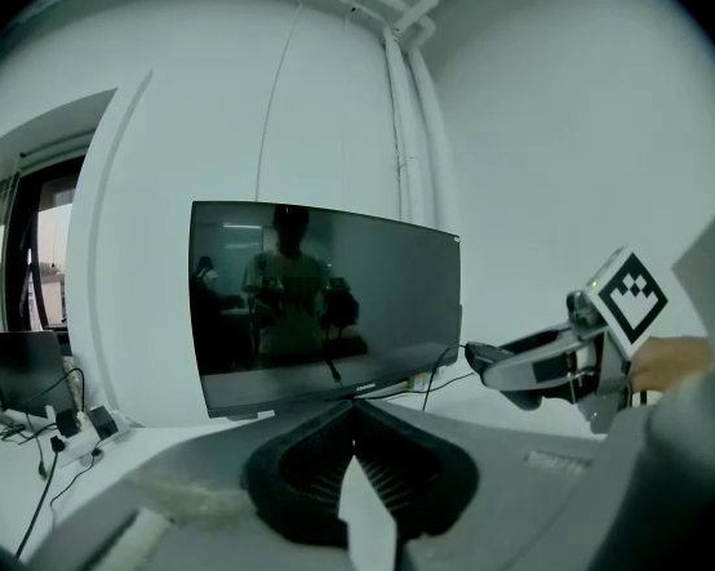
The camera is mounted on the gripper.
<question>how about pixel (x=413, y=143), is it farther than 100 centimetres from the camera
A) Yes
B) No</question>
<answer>B</answer>
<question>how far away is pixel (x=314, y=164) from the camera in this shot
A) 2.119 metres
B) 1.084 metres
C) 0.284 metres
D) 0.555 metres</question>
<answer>D</answer>
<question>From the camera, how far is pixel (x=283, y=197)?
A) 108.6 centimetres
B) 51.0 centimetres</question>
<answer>B</answer>
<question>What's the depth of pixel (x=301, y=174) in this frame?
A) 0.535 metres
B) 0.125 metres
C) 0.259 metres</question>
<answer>A</answer>
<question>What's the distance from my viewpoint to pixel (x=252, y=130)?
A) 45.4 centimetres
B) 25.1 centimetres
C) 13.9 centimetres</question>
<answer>A</answer>
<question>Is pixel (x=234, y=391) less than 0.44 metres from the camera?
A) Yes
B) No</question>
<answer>A</answer>
